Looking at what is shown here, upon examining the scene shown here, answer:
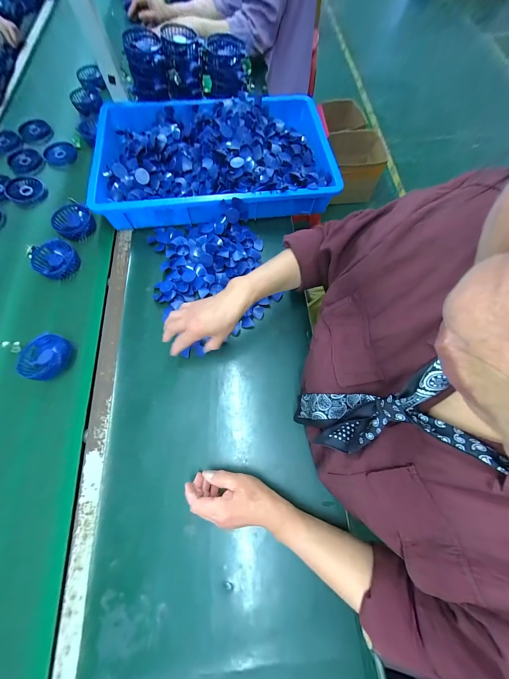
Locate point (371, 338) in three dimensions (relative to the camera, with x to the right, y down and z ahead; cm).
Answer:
(12.9, -0.1, 25.5)

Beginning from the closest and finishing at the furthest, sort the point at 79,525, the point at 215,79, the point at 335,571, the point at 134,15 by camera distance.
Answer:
the point at 335,571, the point at 79,525, the point at 215,79, the point at 134,15

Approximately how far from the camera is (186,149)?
1.901 ft

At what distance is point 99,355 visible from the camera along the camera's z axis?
18.50 inches

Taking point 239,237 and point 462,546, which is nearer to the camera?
point 462,546

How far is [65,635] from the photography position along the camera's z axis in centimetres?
32.7

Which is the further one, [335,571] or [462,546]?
[335,571]

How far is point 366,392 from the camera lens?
26.2 cm

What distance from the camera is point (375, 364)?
0.252 m

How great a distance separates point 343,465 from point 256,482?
141 mm

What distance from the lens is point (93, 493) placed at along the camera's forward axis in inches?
15.11

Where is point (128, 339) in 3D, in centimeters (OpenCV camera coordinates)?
(-26.0, 0.0, 47.6)

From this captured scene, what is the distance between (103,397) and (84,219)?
44.3 cm

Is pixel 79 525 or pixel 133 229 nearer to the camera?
pixel 79 525

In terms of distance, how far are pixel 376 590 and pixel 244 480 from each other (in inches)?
7.99

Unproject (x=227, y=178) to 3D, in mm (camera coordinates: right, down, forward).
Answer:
(-63, -372, 529)

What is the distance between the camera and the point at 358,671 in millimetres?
306

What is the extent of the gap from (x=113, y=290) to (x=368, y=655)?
753mm

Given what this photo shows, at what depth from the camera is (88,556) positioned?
1.166 feet

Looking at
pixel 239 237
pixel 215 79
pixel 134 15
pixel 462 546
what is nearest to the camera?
pixel 462 546

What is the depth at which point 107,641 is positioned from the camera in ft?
1.048

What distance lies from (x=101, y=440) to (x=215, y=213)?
525mm

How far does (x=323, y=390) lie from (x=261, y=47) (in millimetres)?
1249
